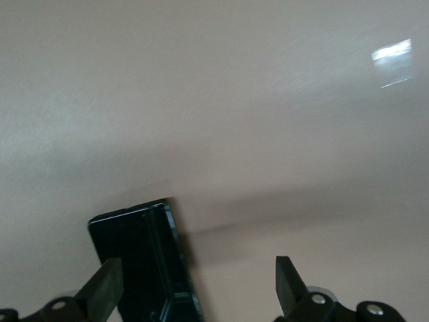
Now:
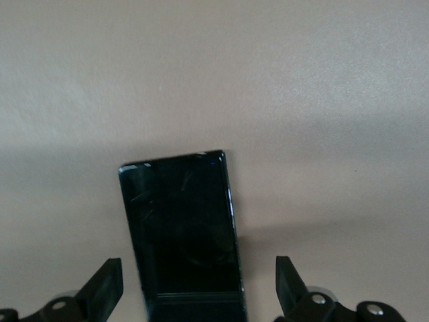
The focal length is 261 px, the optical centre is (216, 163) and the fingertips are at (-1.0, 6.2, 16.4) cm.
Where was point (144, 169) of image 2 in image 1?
[106, 223]
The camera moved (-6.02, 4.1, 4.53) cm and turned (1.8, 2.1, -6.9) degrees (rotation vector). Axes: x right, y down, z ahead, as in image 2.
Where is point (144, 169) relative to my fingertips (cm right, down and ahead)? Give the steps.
In image 1: (106, 223)
Lens distortion: small
Without the rotation = (106, 223) rotated by (-1.8, -2.1, 6.9) degrees = (87, 218)
Disparity in x = 87 - 144 = -57 px
Pixels from centre = 87 - 216 = -129 px
Depth = (focal length × move right - pixels from centre × move ahead) / disparity = (261 × (-6.02) - (-129) × 4.53) / (-57) = (-1571.22 - (-584.37)) / (-57) = -986.85 / (-57) = 17.3 cm
Right of the camera = (x - centre x) × depth / focal length = (144 - 216) × 17.3 / 261 = -4.8 cm
Down from the camera = (y - centre y) × depth / focal length = (169 - 163) × 17.3 / 261 = 0.4 cm
Offset = (right, down, depth) - fingertips = (-4.8, 0.4, 17.3) - (-1.0, 6.2, 16.4) = (-3.8, -5.8, 0.9) cm
Between the fingers? no
